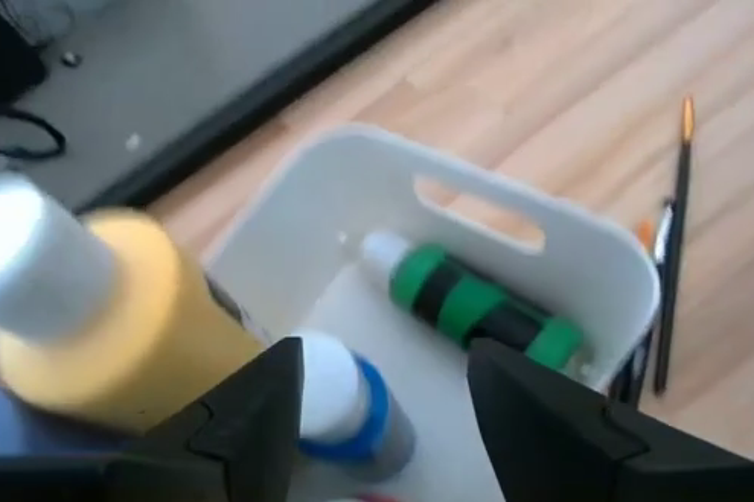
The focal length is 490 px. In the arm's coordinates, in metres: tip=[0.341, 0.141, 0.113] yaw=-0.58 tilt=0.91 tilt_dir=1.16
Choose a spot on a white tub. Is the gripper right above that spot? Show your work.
White tub: at (541, 204)
Where the gripper would land: (428, 464)
Error right in the picture ≈ 0.050 m
Error up in the picture ≈ 0.066 m
Picture right, in the arm's axes = (cos(yaw), sin(yaw)) = (cos(-0.58), sin(-0.58)) = (0.836, -0.548)
Picture up, in the arm's axes = (-sin(yaw), cos(yaw)) = (0.548, 0.836)
Move = error right · picture right + error up · picture up = 0.050 · (0.836, -0.548) + 0.066 · (0.548, 0.836) = (0.078, 0.028) m
Goal = tip + move = (0.341, 0.141) + (0.078, 0.028) = (0.419, 0.169) m
Length of the move = √(0.078² + 0.028²) = 0.083 m
Lined up (within 0.02 m)? 0.083 ≥ 0.02, so no
